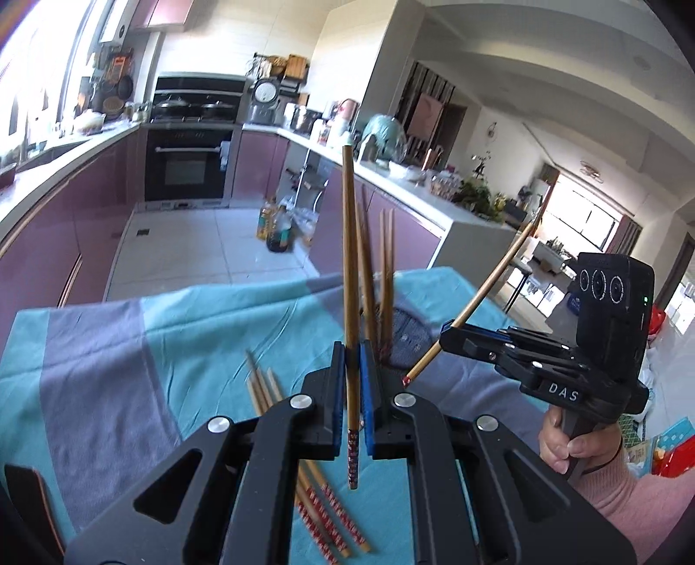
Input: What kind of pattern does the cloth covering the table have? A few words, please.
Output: Wide stripes
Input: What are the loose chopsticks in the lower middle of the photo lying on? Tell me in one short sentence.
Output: They are lying on the striped blue tablecloth.
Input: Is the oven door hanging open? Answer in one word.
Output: No
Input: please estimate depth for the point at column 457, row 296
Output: about 0.56 m
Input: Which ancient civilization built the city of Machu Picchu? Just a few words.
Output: The Inca civilization
